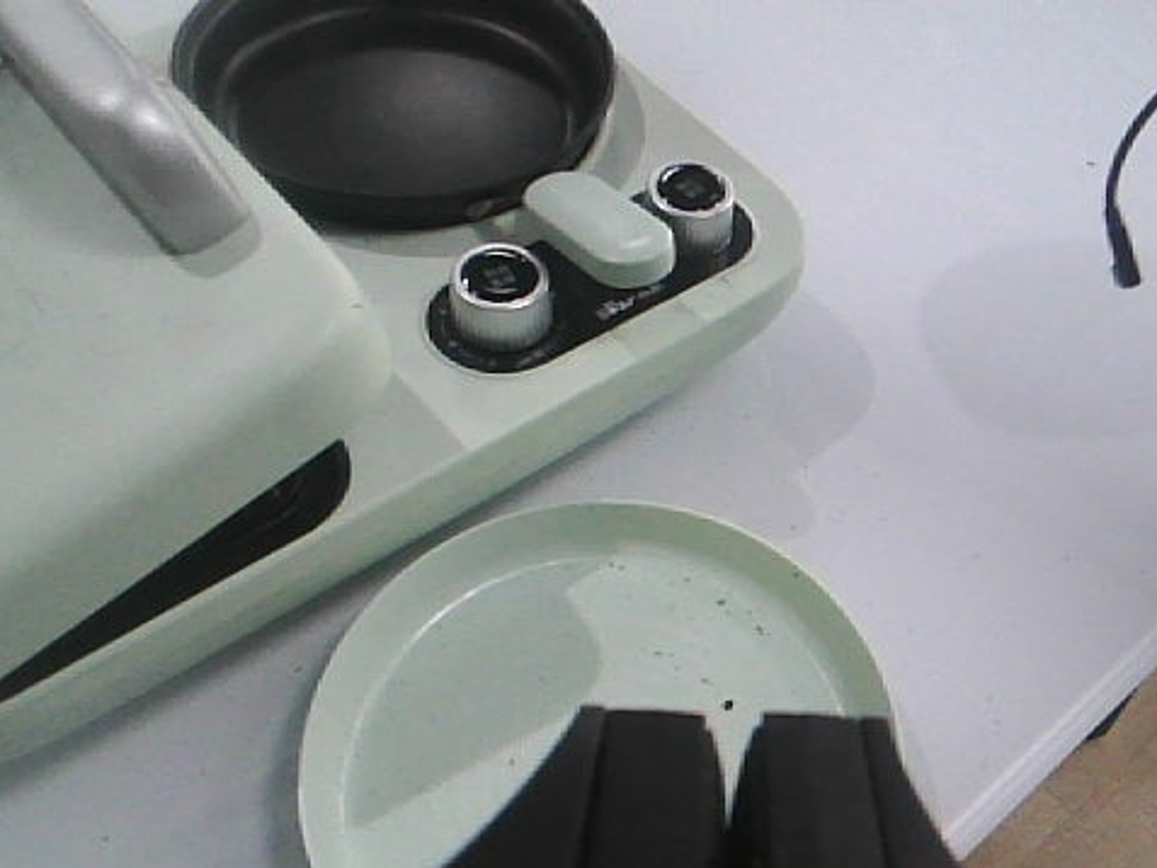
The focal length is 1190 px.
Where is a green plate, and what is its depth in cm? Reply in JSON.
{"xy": [491, 653], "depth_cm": 40.1}
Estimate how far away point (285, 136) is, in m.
0.464
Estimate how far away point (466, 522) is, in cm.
43.2
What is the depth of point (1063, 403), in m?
0.509
